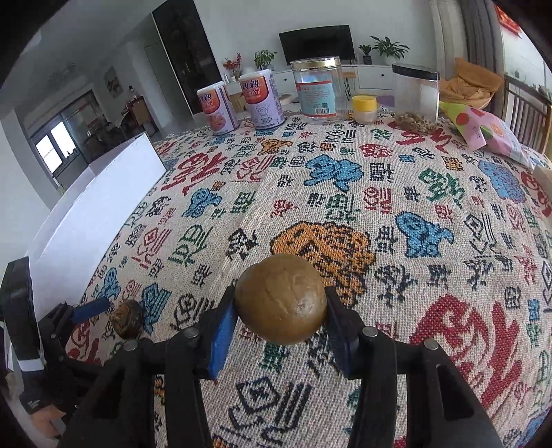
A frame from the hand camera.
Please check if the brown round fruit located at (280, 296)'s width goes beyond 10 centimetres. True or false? false
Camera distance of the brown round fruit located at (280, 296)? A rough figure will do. 10 centimetres
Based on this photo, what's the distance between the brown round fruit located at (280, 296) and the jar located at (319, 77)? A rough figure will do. 35 centimetres
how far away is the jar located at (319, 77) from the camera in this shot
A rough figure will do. 28 centimetres
